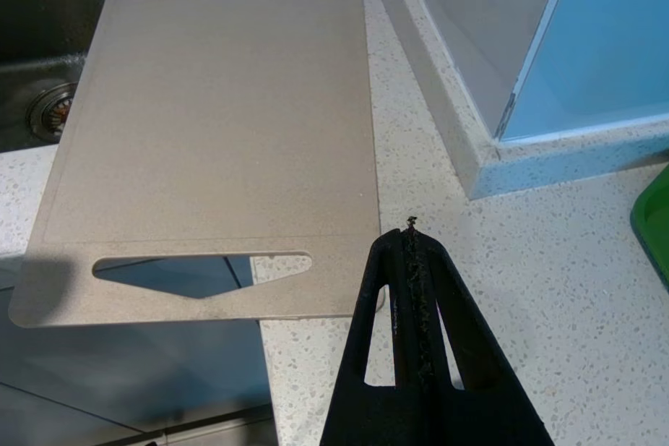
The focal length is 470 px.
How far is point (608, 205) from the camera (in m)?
0.36
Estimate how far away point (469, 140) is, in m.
0.33
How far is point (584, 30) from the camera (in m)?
0.26
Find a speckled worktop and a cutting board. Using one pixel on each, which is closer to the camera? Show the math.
Speckled worktop: pixel (533, 310), depth ≈ 32.2 cm
Cutting board: pixel (217, 138), depth ≈ 37.4 cm
Comparison: 32.2 < 37.4
Answer: speckled worktop
